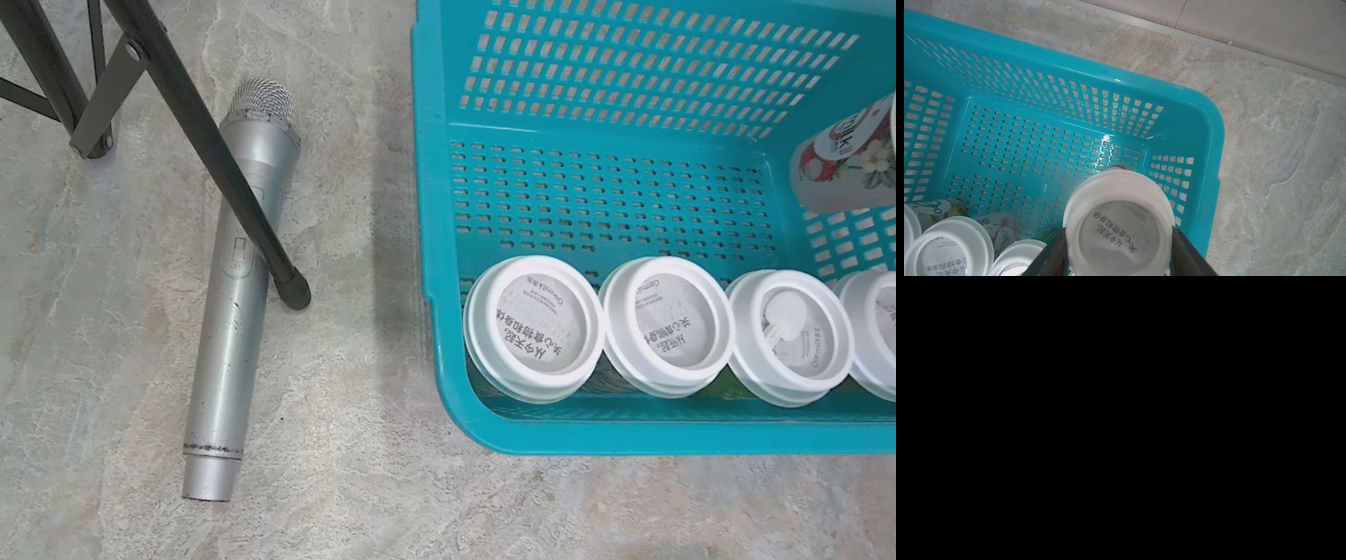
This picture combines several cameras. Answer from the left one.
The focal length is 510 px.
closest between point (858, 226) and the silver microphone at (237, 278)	the silver microphone at (237, 278)
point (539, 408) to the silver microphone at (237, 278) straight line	17.5 centimetres
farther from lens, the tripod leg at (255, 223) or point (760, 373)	point (760, 373)
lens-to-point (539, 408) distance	27.0 centimetres
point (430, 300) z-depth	22.0 centimetres
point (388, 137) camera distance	36.5 centimetres
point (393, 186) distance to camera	35.2 centimetres
